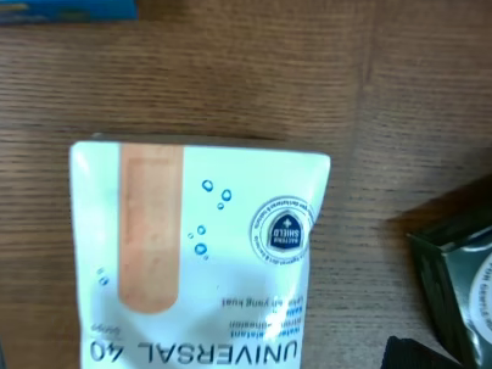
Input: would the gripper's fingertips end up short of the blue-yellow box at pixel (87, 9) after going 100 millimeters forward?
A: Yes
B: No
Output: B
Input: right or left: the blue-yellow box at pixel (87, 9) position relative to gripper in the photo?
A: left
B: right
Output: A
